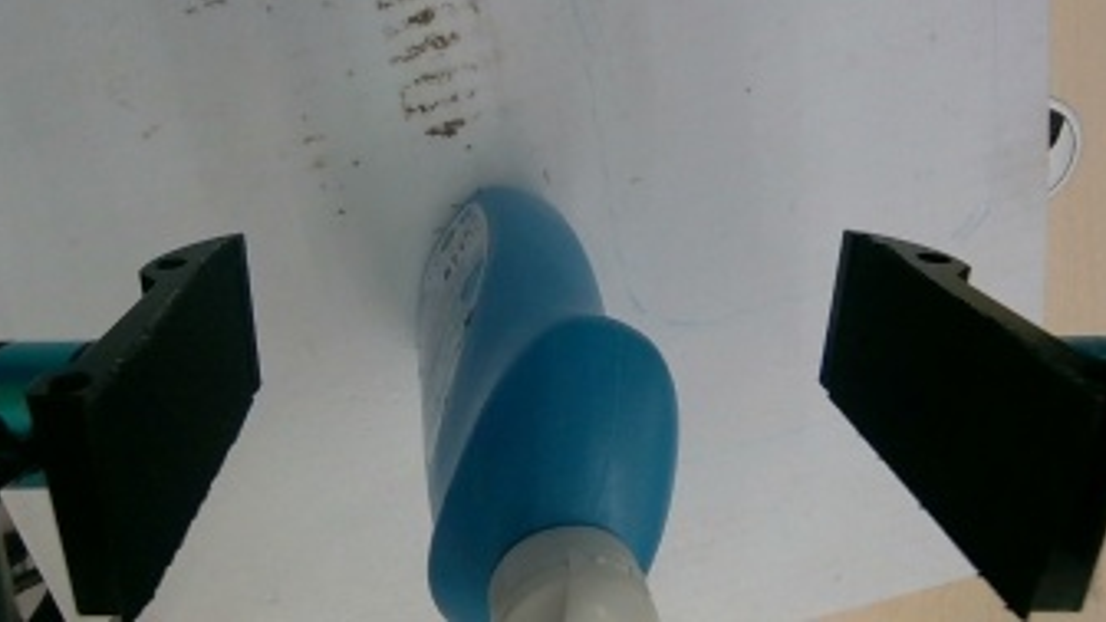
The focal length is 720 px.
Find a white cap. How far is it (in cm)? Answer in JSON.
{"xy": [567, 577], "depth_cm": 13.5}
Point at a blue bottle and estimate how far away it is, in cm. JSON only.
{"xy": [548, 399], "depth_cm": 15.7}
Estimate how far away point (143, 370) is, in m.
0.073
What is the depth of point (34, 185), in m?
0.288
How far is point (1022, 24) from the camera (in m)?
0.304
